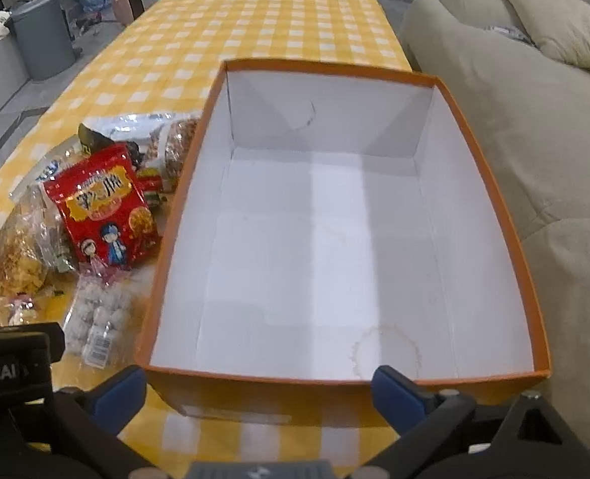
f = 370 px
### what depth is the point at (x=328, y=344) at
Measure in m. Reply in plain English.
Looking through the camera, the point at (x=328, y=344) is about 0.292 m away.

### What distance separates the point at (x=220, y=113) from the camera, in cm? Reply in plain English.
The point at (x=220, y=113) appears at a camera distance of 33.6 cm.

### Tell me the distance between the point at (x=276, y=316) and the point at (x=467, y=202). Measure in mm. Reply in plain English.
The 3D distance between the point at (x=276, y=316) and the point at (x=467, y=202) comes to 187 mm.

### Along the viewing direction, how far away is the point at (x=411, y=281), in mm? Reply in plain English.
From the viewpoint of this photo, the point at (x=411, y=281) is 327 mm away.

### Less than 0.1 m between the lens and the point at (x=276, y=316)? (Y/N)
N.

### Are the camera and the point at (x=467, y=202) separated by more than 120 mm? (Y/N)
Y.

